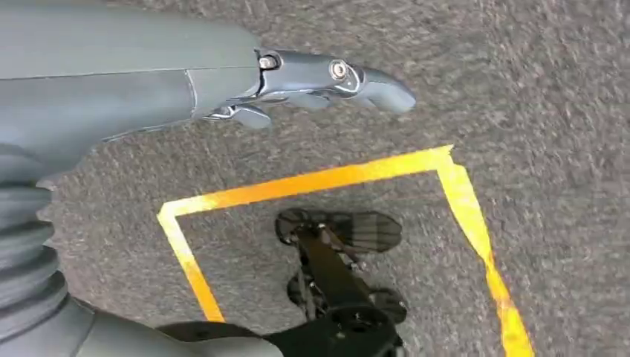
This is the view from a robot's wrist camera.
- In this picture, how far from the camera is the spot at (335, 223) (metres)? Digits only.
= 0.757
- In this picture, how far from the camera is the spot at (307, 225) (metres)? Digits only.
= 0.766
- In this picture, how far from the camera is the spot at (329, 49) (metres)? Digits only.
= 0.683
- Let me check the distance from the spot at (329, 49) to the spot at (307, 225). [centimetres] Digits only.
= 39.9
